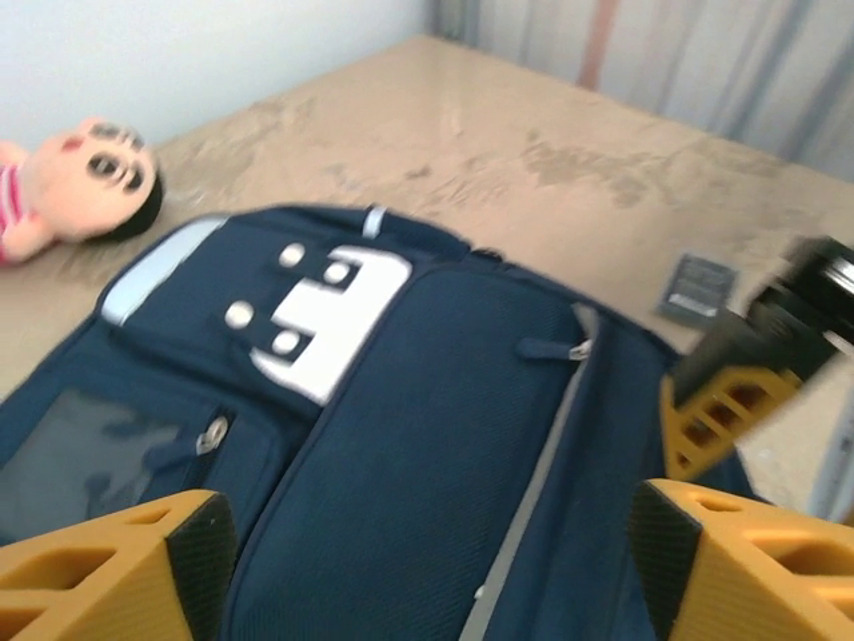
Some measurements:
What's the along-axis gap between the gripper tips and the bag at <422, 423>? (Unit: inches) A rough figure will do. about 6 inches
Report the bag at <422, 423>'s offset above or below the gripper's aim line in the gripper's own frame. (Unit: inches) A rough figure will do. down: 4 inches
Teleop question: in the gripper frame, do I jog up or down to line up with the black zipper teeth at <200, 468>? down
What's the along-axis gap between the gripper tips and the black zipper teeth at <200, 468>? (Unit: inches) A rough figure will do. about 5 inches
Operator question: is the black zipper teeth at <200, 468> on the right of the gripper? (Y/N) N
